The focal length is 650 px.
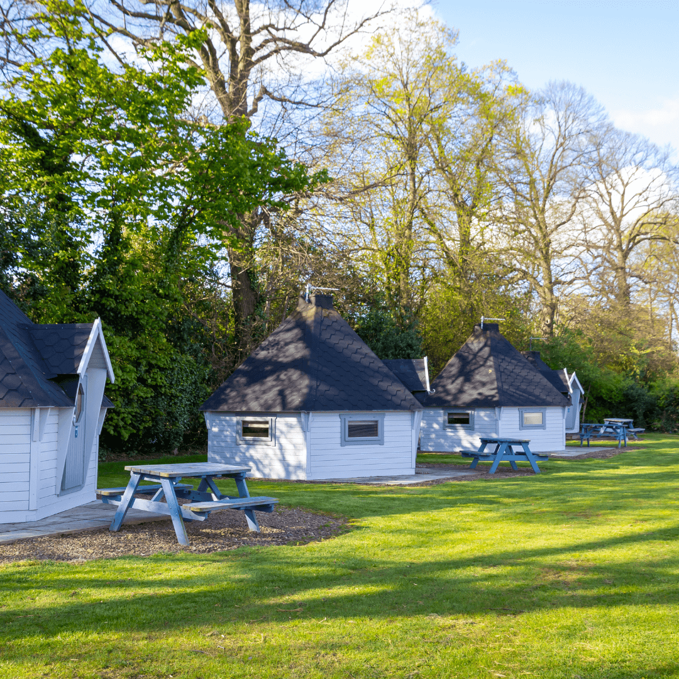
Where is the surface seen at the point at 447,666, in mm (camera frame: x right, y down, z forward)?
(741, 2249, 4445)

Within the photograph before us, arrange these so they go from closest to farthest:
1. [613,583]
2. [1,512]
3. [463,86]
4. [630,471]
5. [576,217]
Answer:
1. [613,583]
2. [1,512]
3. [630,471]
4. [463,86]
5. [576,217]

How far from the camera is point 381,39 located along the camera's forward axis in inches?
1283

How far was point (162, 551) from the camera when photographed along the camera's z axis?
792cm

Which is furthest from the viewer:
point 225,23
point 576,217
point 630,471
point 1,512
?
point 576,217

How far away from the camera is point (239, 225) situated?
69.1 ft

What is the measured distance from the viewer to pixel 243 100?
2378 cm

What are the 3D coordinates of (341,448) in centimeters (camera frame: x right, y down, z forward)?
(4, 290, 1717)

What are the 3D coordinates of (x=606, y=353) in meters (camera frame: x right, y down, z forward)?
(16.44, 0.83, 39.84)

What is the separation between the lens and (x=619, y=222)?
137 feet

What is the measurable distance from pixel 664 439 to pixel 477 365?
14.2 metres

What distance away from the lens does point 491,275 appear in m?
33.6

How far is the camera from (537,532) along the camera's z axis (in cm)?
941

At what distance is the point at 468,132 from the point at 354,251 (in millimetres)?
11596

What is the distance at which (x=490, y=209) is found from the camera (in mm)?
35375

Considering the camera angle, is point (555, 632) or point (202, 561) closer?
point (555, 632)

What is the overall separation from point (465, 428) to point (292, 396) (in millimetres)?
10415

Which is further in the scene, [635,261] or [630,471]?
[635,261]

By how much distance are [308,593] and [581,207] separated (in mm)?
38627

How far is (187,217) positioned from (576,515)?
14657mm

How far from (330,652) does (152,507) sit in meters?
4.81

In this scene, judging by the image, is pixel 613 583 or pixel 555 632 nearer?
pixel 555 632

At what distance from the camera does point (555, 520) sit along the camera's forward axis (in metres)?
10.4
